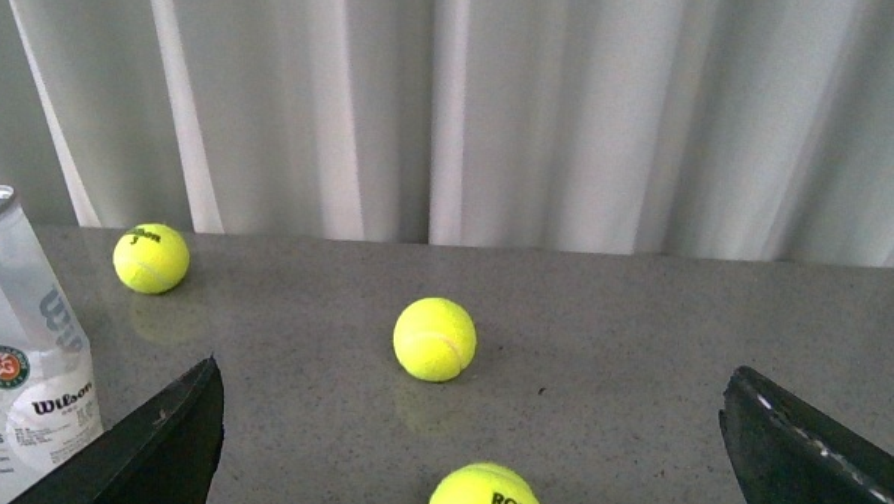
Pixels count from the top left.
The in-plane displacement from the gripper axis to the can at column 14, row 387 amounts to 21.0 centimetres left and 14.2 centimetres down.
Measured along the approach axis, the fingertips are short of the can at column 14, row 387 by 14.6 centimetres.
